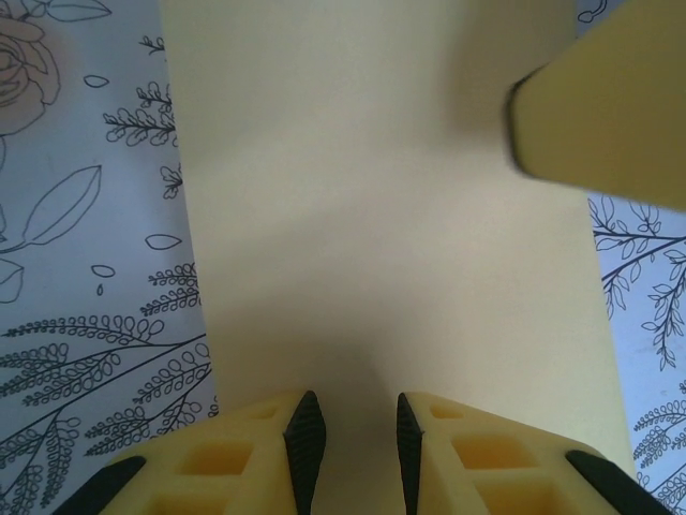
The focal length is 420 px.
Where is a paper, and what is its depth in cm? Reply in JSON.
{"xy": [379, 260], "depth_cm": 9.8}
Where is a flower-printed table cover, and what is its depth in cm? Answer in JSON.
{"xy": [105, 369], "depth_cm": 8.5}
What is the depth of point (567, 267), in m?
0.109
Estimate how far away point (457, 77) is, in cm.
10.5
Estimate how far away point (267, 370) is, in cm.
9.2
